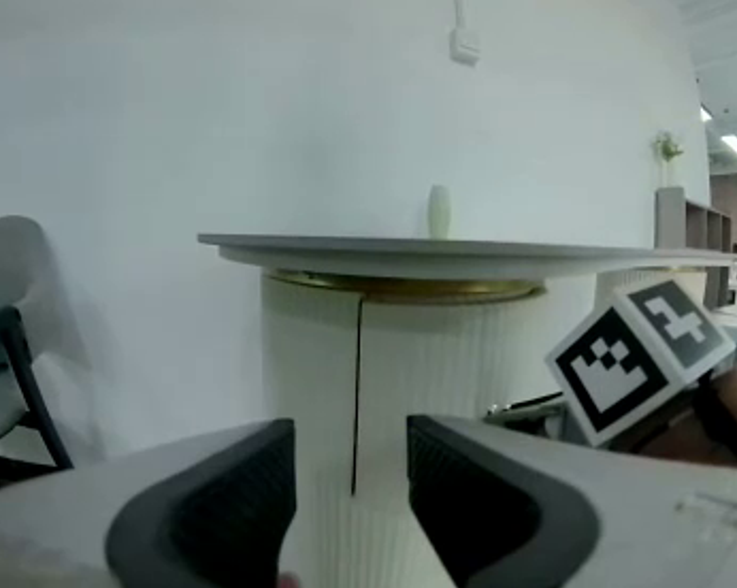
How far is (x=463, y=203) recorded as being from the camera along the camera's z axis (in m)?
0.877

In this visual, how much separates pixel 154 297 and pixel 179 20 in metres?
0.711

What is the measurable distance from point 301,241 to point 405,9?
0.955 metres

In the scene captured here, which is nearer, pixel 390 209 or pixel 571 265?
pixel 571 265

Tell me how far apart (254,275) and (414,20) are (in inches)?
33.71

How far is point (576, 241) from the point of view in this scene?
3.441 feet

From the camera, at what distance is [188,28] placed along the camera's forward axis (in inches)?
22.26

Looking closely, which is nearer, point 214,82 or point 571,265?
point 571,265

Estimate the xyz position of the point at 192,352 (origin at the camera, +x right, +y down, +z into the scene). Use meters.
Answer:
(-0.429, 0.153, 0.726)

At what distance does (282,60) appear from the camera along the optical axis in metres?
0.656

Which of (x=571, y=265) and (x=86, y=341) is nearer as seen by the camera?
(x=571, y=265)

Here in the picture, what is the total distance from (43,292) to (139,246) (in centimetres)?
29.4

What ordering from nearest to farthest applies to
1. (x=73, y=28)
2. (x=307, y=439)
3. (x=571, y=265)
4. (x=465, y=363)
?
(x=571, y=265)
(x=465, y=363)
(x=307, y=439)
(x=73, y=28)

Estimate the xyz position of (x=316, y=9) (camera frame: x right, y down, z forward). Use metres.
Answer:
(-0.127, -0.752, 0.650)

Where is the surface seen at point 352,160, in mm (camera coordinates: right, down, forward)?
(-37, -334, 759)

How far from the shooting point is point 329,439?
1.076 ft

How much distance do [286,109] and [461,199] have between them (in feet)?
1.745

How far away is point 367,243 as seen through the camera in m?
0.189

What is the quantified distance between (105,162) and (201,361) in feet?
1.777

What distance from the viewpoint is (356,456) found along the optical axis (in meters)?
0.322

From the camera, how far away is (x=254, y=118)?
667mm

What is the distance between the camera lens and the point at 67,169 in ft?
1.790

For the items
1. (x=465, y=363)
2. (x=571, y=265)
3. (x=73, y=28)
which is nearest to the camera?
(x=571, y=265)
